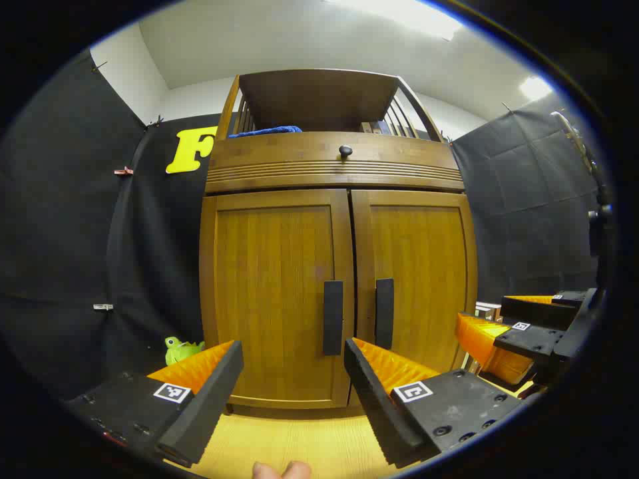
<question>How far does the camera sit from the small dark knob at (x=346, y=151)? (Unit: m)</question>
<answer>0.392m</answer>
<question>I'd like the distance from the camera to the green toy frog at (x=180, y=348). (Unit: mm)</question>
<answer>410mm</answer>
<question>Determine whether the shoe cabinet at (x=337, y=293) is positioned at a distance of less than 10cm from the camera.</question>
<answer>no</answer>
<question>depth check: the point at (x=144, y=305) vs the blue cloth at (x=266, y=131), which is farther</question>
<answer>the point at (x=144, y=305)</answer>
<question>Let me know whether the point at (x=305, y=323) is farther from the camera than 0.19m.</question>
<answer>yes</answer>
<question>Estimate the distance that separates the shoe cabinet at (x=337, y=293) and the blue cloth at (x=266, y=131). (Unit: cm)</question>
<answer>45.3cm</answer>
